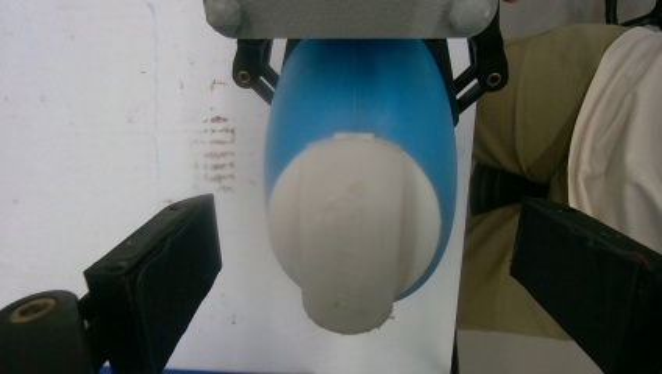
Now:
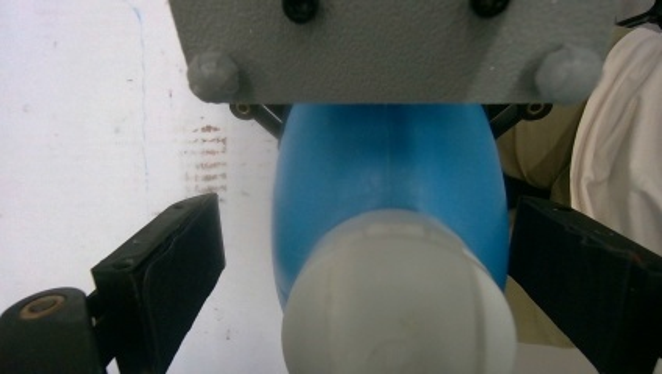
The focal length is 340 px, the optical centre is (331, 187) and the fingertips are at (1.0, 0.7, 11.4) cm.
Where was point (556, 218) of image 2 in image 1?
[544, 180]
